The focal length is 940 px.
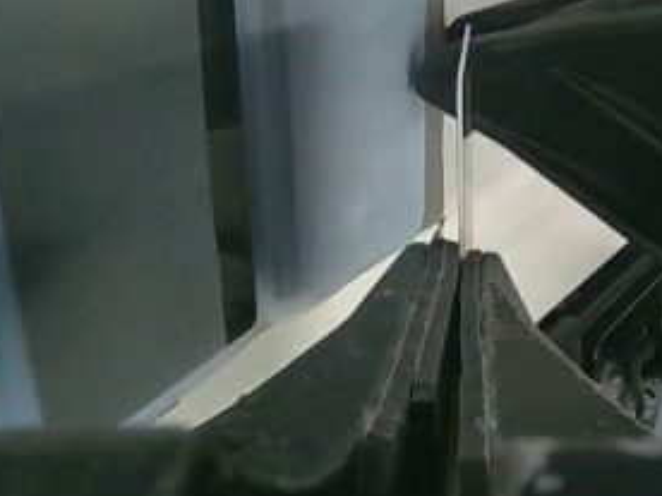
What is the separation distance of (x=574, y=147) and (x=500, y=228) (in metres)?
0.104

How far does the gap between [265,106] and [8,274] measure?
6.0 cm

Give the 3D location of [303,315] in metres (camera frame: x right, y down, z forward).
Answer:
(-0.006, 0.016, 0.240)

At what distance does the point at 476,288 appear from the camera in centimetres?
12.0

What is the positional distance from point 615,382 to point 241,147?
12.47 inches

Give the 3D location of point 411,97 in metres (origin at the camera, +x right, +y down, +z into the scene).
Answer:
(0.020, -0.038, 0.232)

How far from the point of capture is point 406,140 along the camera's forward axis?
235 millimetres

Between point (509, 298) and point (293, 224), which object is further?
point (293, 224)

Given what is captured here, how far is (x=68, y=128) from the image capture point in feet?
0.519

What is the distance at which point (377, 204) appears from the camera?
0.765 ft

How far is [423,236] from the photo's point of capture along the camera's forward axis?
0.832ft

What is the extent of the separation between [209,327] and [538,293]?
0.196 m

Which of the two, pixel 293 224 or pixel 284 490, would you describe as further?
pixel 293 224

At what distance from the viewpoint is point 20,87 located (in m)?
0.149

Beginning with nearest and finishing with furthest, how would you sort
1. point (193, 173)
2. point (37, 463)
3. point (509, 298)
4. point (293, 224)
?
point (37, 463), point (509, 298), point (193, 173), point (293, 224)

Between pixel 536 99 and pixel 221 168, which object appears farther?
pixel 536 99

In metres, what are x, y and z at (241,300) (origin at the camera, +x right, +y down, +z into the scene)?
(-0.018, 0.011, 0.204)

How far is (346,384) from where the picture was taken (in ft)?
0.301

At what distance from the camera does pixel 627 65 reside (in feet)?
0.654

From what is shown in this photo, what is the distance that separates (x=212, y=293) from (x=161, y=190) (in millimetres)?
28

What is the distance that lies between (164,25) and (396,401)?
10.2cm

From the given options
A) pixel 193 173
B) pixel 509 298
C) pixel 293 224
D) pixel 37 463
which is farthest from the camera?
pixel 293 224

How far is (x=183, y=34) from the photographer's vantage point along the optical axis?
171 millimetres
